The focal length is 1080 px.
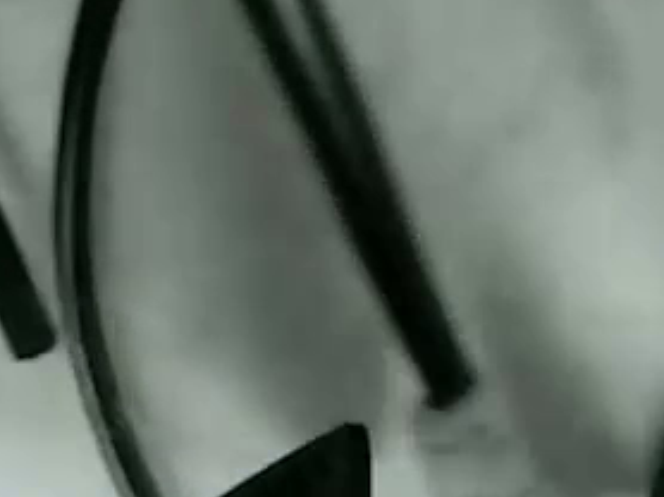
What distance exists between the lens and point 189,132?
108mm

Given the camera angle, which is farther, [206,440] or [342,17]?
[206,440]

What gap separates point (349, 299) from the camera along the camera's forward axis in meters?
0.114

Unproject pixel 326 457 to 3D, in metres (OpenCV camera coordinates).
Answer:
(-0.001, 0.023, 0.117)

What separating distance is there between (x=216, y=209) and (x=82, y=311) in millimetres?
19

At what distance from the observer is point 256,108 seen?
107 mm

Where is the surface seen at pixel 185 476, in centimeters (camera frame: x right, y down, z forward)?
(-1.7, 2.6, 12.5)

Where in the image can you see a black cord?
[328,120]

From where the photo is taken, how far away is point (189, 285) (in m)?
0.115

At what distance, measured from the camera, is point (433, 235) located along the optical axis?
110 millimetres

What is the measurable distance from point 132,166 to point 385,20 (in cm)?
2.9

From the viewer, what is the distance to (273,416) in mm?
121

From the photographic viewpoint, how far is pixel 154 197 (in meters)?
0.111

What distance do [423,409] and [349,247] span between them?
0.020m

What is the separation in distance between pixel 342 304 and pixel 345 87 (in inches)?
0.98

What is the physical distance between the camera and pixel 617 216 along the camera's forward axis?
0.108 meters
